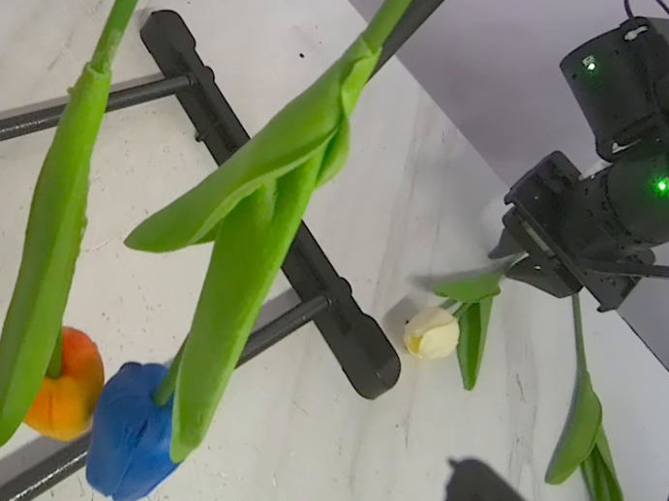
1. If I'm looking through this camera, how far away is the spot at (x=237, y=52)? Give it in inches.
22.2in
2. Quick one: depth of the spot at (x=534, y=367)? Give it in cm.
60.6cm
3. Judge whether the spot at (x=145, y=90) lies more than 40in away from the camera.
Nope
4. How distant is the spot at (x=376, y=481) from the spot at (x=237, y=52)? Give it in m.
0.333m
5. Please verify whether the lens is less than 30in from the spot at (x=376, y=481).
Yep
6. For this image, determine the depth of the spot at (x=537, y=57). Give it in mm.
702mm
